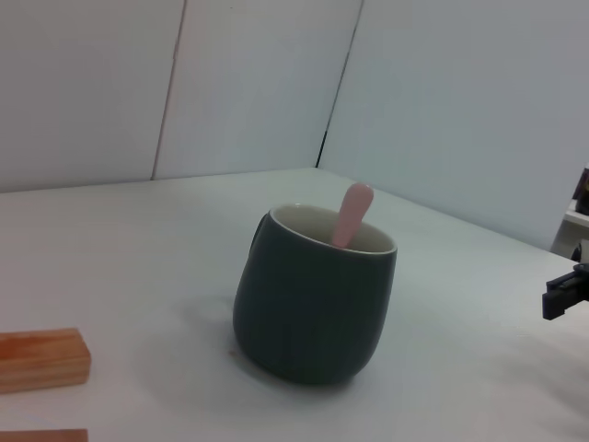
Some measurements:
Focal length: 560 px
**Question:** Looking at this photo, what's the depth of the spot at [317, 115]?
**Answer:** Maybe 912 mm.

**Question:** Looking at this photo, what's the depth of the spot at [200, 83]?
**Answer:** Maybe 651 mm.

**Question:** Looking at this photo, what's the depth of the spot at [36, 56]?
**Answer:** Maybe 476 mm.

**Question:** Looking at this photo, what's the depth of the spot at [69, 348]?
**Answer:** Maybe 283 mm.

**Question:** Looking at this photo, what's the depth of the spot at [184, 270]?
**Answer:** Maybe 442 mm.

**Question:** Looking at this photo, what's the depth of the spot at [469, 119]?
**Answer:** Maybe 856 mm.

